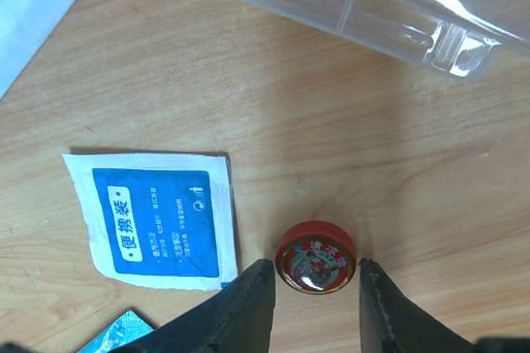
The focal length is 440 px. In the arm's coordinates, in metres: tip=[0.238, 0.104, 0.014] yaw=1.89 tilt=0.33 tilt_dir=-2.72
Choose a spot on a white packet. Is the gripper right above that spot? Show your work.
White packet: pixel (155, 200)
Spot straight below the gripper: (311, 269)
Offset right in the picture ≈ -0.048 m
Offset up in the picture ≈ 0.025 m
Picture right, in the arm's axes = (cos(yaw), sin(yaw)) = (cos(1.89), sin(1.89)) = (-0.314, 0.949)
Picture up, in the arm's axes = (-sin(yaw), cos(yaw)) = (-0.949, -0.314)
Move = offset right * picture right + offset up * picture up = -0.048 * (-0.314, 0.949) + 0.025 * (-0.949, -0.314) = (-0.009, -0.053) m
New position = tip + move = (0.238, 0.104) + (-0.009, -0.053) = (0.229, 0.051) m
Length of the move = sqrt((-0.009)^2 + (-0.053)^2) = 0.054 m
Lined up (within 0.02 m)? 0.054 >= 0.02, so no
